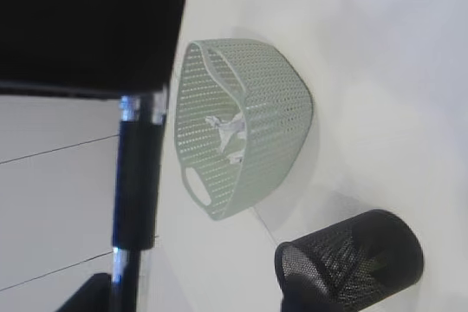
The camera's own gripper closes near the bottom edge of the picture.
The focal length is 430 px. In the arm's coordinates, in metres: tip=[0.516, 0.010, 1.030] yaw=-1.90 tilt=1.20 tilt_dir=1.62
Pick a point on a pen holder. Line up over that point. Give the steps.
Pen holder: at (355, 259)
Going straight down, the gripper lands: right of the picture
Gap right in the picture: about -0.101 m
Gap up in the picture: about -0.176 m
Picture right, in the arm's axes = (cos(yaw), sin(yaw)) = (cos(-1.90), sin(-1.90)) = (-0.323, -0.946)
Picture up, in the arm's axes = (-sin(yaw), cos(yaw)) = (0.946, -0.323)
Move = gap right * picture right + gap up * picture up = -0.101 * (-0.323, -0.946) + (-0.176) * (0.946, -0.323) = (-0.134, 0.152) m
Target = tip + move = (0.516, 0.010) + (-0.134, 0.152) = (0.382, 0.162) m
Distance to move = sqrt((-0.134)^2 + 0.152^2) = 0.203 m
Already lined up (within 0.02 m)? 0.203 >= 0.02, so no
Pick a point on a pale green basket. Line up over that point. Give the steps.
Pale green basket: at (260, 94)
Going straight down, the gripper lands: right of the picture
Gap right in the picture: about -0.256 m
Gap up in the picture: about -0.097 m
Picture right, in the arm's axes = (cos(yaw), sin(yaw)) = (cos(-1.90), sin(-1.90)) = (-0.323, -0.946)
Picture up, in the arm's axes = (-sin(yaw), cos(yaw)) = (0.946, -0.323)
Move = gap right * picture right + gap up * picture up = -0.256 * (-0.323, -0.946) + (-0.097) * (0.946, -0.323) = (-0.009, 0.274) m
Target = tip + move = (0.516, 0.010) + (-0.009, 0.274) = (0.507, 0.284) m
Distance to move = sqrt((-0.009)^2 + 0.274^2) = 0.274 m
Already lined up (within 0.02 m)? 0.274 >= 0.02, so no
